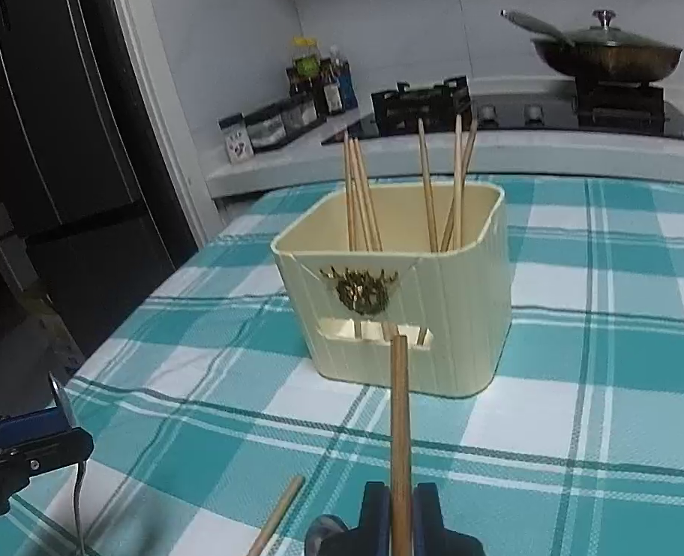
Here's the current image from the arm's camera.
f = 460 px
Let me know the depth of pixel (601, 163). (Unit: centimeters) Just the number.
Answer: 62.3
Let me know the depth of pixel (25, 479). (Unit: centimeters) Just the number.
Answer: 17.6
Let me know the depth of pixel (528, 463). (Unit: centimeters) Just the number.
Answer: 26.7
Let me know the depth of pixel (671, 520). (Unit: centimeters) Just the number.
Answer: 19.4
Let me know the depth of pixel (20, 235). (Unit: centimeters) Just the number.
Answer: 141.8
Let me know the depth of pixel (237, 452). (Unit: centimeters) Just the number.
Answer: 34.6
